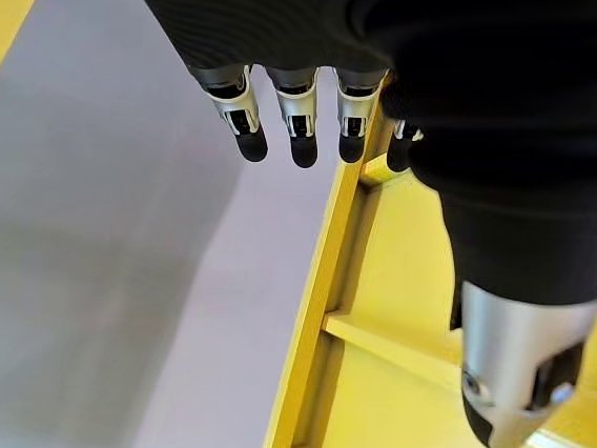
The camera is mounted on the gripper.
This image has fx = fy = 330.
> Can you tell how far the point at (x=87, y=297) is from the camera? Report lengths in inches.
From where the picture was taken, the point at (x=87, y=297) is about 20.2 in away.
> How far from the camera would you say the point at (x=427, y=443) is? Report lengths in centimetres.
From the viewpoint of this photo, the point at (x=427, y=443) is 19.8 cm away.
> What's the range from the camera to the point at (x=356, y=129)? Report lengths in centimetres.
Seen from the camera, the point at (x=356, y=129) lies at a depth of 17.6 cm.
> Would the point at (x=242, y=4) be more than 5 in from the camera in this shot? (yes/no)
no
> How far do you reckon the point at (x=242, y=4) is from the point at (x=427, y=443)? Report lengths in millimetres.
The vector from the point at (x=242, y=4) to the point at (x=427, y=443) has a length of 243 mm.
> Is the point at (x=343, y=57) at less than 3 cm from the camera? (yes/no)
no
